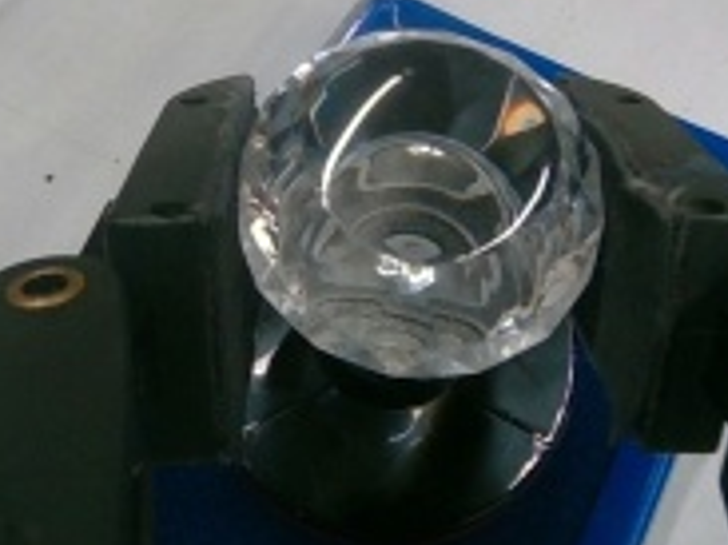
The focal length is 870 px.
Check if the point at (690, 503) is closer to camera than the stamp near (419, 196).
Nope.
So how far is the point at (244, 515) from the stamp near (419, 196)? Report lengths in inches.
Somewhere around 2.3 inches.
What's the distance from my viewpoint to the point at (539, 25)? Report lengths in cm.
Looks like 18.5 centimetres.
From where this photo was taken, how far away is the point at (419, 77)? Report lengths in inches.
3.9 inches or so.
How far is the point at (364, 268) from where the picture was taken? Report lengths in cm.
I'd estimate 8.9 centimetres.
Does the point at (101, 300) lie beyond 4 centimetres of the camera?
Yep.
